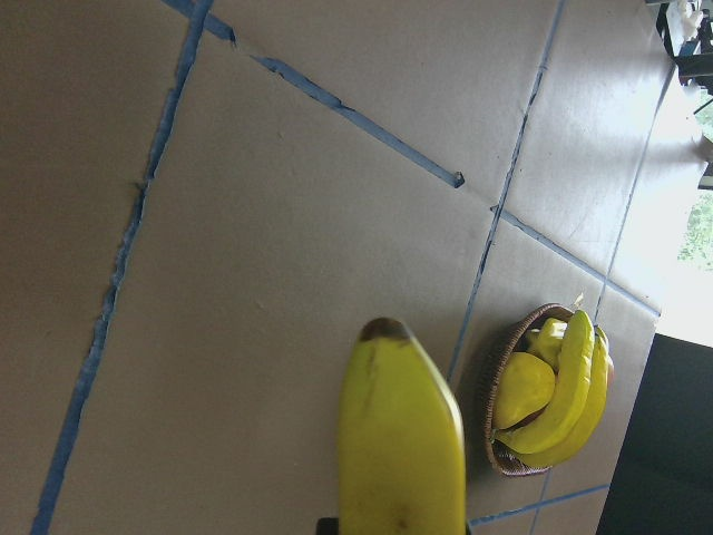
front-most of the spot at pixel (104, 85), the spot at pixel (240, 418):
The spot at pixel (104, 85).
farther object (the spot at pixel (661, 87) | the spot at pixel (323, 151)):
The spot at pixel (661, 87).
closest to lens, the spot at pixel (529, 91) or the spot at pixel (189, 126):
The spot at pixel (189, 126).
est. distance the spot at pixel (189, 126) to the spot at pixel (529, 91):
422 mm.
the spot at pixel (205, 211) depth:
341 mm.
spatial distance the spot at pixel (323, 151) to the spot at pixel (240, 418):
215 mm.
